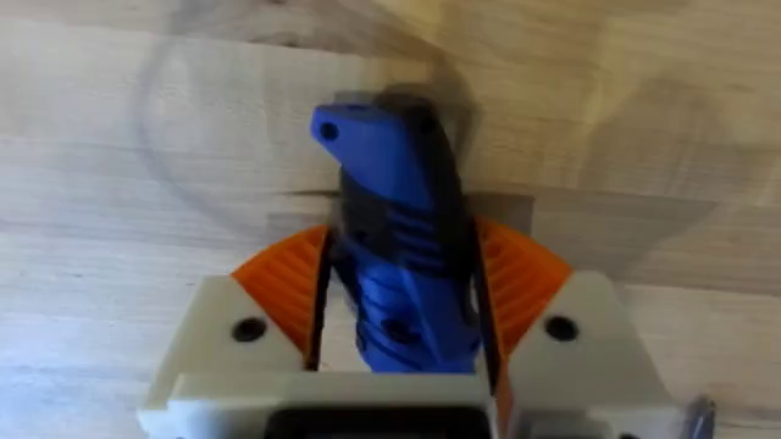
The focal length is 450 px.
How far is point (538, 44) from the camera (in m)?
0.173
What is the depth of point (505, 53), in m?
0.174
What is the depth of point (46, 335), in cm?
22.9
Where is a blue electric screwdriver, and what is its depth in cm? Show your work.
Pixel: (405, 242)
Edges: (335, 248), (472, 226)
Span in the image = √((472 - 335)² + (248 - 226)²) = 139 px
Physical span ≈ 5.7 cm
Distance from the camera = focal length × physical span / span in the image = 450 × 5.7 / 139 = 18.5 cm
